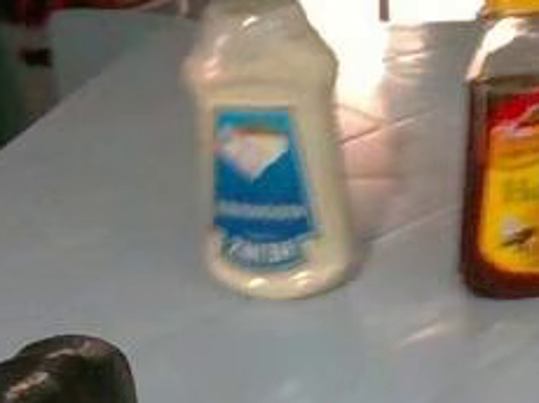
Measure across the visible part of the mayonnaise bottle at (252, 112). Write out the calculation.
Physical size ≈ 5.3 cm
Opposite edges: (197, 119), (334, 102)
Size in pixels = √((334 - 197)² + (119 - 102)²) = 138 px
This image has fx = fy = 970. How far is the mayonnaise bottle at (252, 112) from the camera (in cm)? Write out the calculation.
Depth = focal length × physical size / size in pixels = 970 × 5.3 / 138 = 37.3 cm
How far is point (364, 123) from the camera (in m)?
0.61
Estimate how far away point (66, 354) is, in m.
0.09
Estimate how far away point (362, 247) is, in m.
0.45
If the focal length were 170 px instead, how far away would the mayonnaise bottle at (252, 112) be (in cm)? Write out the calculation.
Depth = focal length × physical size / size in pixels = 170 × 5.3 / 138 = 6.5 cm
